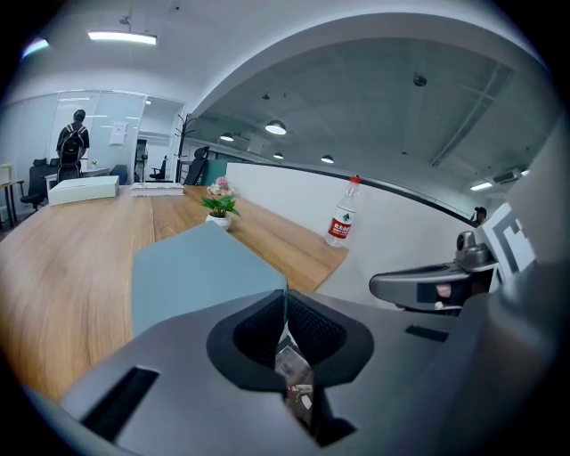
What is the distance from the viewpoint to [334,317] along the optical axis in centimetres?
6.3

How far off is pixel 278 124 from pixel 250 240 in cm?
330.1

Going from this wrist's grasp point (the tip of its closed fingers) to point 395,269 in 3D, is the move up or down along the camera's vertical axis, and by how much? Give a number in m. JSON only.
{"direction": "down", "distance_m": 0.083}

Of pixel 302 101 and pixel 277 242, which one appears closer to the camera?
pixel 277 242

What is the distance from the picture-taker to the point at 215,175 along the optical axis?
1108 millimetres

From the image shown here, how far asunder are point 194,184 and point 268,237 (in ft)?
4.62

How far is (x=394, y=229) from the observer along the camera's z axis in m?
0.33

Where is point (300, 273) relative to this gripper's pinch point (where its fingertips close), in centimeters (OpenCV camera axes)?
(2.5, 4.1, 13.7)

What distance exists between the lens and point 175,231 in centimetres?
26.4

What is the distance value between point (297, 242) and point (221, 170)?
986 millimetres

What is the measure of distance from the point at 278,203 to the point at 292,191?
0.09 meters

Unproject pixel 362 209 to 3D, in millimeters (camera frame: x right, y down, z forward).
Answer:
(247, -46, 386)

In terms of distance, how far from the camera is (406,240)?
30.5 centimetres

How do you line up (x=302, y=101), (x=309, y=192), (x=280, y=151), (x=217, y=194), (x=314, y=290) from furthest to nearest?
(x=280, y=151), (x=302, y=101), (x=217, y=194), (x=309, y=192), (x=314, y=290)

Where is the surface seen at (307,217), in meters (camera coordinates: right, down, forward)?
(0.095, -0.026, 0.512)

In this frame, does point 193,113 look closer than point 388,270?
No

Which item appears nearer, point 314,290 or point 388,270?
point 314,290

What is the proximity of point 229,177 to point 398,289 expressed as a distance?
1.01m

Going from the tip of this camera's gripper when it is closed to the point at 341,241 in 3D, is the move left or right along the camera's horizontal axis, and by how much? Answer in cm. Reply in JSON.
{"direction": "right", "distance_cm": 17.4}

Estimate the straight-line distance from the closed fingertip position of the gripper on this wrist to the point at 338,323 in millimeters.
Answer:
57

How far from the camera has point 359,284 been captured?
16.05 inches

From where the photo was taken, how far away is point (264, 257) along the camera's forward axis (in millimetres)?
270

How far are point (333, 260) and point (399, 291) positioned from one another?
0.23 metres

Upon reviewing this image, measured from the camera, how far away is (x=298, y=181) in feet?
1.73

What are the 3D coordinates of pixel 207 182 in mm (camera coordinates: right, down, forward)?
(-808, -452, 1289)

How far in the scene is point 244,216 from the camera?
47.2 cm

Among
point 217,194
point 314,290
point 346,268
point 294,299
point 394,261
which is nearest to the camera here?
point 294,299
